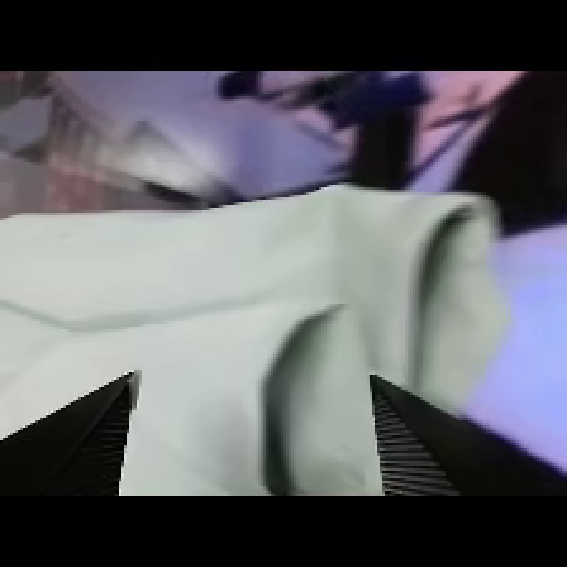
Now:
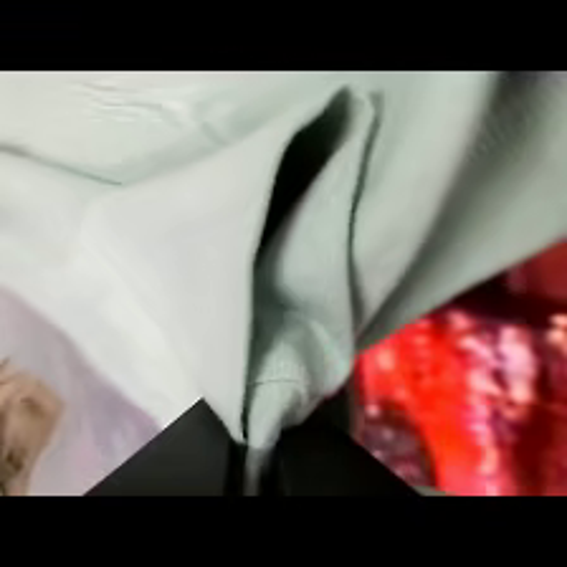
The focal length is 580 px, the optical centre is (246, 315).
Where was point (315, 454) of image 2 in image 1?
on the gripper
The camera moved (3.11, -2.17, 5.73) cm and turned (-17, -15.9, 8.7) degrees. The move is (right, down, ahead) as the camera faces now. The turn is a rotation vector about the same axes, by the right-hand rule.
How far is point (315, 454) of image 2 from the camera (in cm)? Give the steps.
Match in image 1: it moves with the camera, so can't triangulate
Estimated depth ~ 14.0 cm
